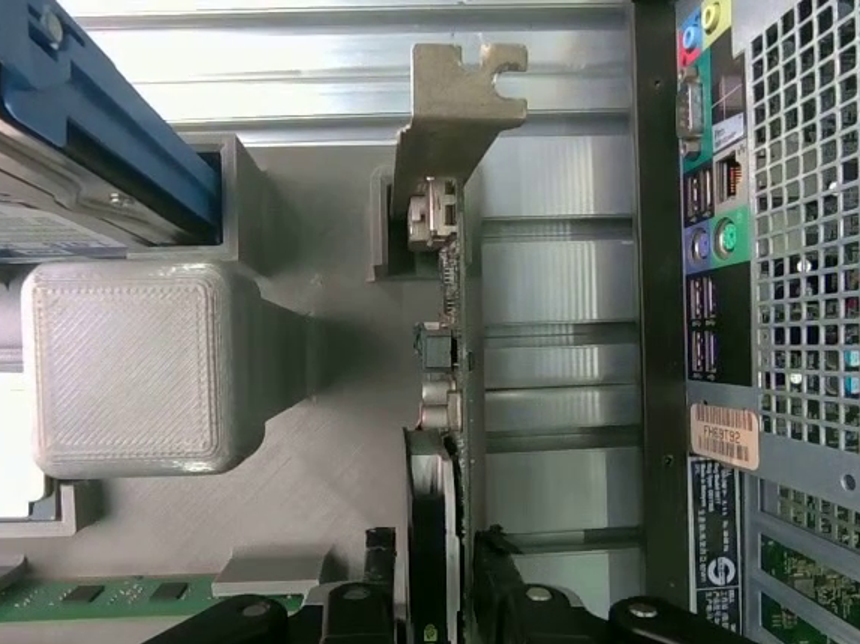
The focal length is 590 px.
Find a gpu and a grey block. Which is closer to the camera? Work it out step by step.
Gpu: at (439, 375), depth ≈ 14.8 cm
Grey block: at (119, 369), depth ≈ 7.4 cm
Depths: 7.4 < 14.8
Closer: grey block
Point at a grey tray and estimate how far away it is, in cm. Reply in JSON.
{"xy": [309, 509], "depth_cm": 21.8}
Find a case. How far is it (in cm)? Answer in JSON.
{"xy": [815, 225], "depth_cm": 14.3}
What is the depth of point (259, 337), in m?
0.094
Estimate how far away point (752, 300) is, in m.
0.169
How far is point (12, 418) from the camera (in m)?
0.197
